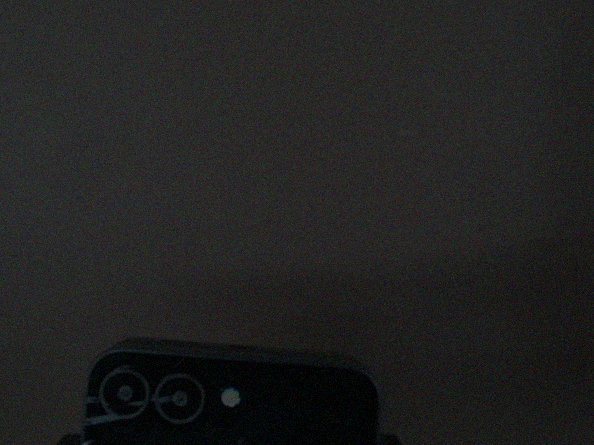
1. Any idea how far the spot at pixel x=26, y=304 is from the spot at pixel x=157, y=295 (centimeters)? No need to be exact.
7
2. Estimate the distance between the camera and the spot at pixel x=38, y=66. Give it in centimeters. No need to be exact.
30
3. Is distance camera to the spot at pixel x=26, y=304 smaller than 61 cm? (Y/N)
Y.
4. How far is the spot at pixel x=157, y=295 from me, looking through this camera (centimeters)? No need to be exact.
31
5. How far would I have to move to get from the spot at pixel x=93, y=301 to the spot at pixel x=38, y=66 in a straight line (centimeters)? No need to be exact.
13
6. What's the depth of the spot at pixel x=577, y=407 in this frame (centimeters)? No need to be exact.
35
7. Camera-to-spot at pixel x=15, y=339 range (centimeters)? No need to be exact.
30
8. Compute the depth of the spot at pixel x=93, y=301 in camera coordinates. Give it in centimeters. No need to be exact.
31
